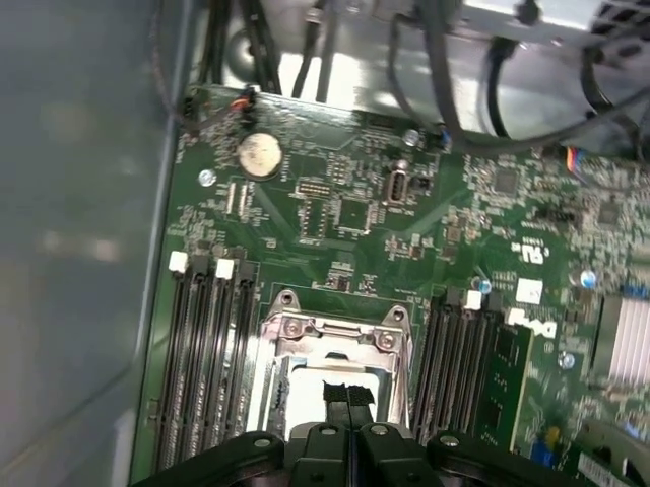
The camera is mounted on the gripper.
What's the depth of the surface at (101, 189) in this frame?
13.3 centimeters, roughly.
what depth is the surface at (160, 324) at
The camera is 19.5 centimeters from the surface at (160, 324).
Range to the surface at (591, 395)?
About 21.4 centimeters.
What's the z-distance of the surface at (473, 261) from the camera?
It's 20.7 centimeters away.
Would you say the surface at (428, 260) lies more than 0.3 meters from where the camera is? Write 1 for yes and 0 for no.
0
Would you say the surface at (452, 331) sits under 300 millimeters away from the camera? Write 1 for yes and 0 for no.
1
